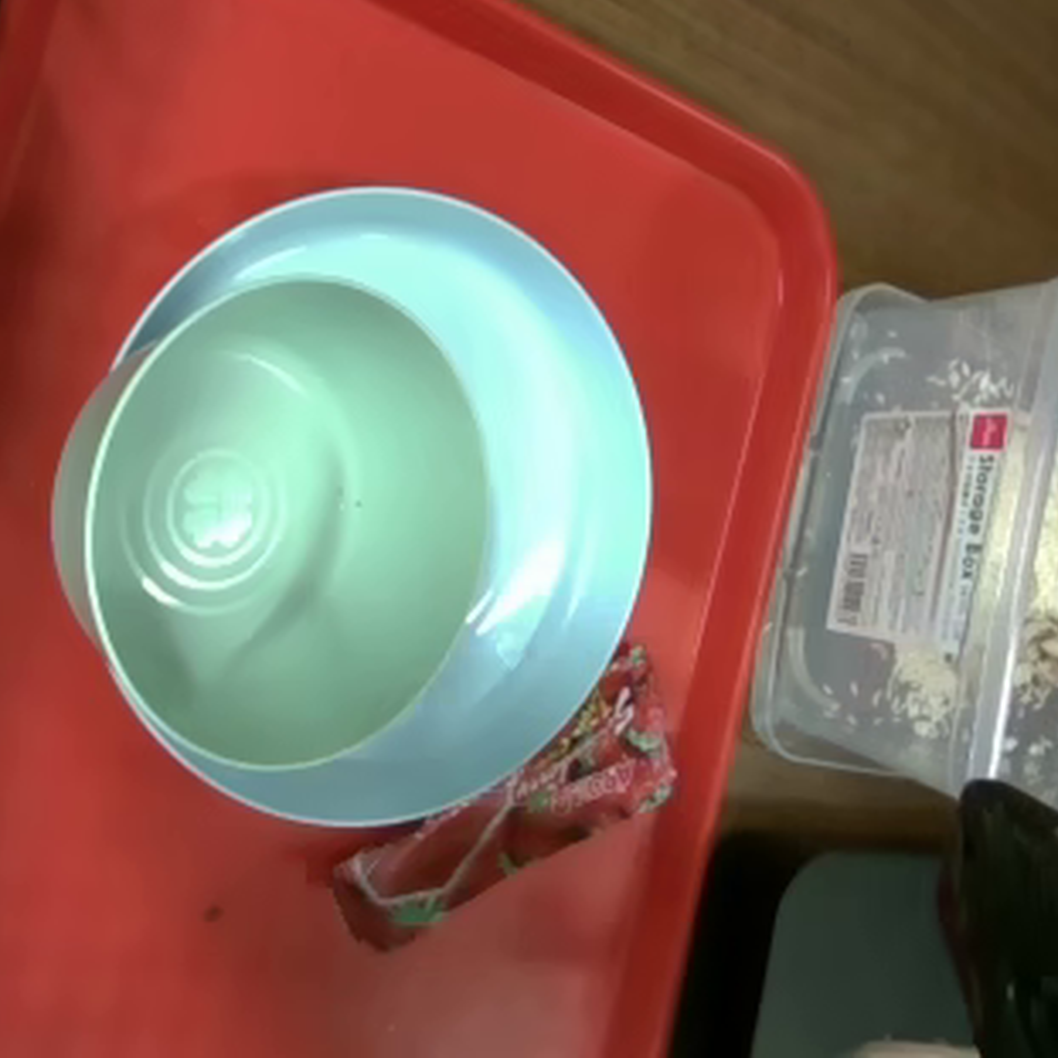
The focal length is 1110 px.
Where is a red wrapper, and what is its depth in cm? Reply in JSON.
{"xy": [600, 773], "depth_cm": 38.0}
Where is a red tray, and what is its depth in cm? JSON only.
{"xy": [246, 59], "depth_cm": 31.5}
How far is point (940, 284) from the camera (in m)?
0.46
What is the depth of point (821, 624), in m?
0.40
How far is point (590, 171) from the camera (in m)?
0.37
